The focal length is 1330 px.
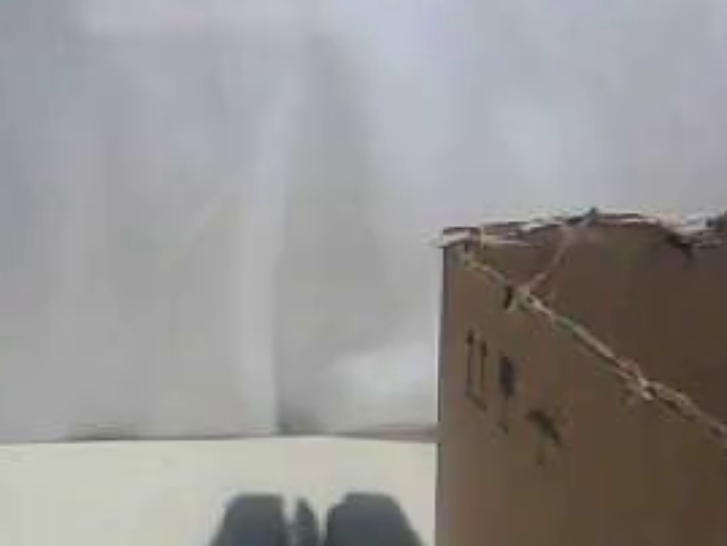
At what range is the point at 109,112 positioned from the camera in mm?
649

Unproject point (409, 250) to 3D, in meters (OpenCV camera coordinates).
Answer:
(0.024, -0.012, 0.691)

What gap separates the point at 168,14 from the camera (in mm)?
634

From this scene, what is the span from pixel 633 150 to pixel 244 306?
216mm

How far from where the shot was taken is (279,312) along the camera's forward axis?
27.38 inches

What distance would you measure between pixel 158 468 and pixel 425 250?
17.9cm

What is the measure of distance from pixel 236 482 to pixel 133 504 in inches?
2.11

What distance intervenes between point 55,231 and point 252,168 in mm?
106

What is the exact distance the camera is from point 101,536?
614mm

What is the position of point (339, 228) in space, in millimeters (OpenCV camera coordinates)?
(-13, -23, 683)

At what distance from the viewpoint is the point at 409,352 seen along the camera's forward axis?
0.715 metres

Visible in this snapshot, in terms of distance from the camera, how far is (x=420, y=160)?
0.675 meters

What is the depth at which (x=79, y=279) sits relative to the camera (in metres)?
0.680

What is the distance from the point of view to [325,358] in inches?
27.97

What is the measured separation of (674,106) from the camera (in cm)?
68.2

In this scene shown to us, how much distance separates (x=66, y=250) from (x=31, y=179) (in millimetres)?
40

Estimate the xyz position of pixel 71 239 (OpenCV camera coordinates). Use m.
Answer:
(-0.148, -0.017, 0.672)

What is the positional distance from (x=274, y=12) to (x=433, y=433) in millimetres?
243
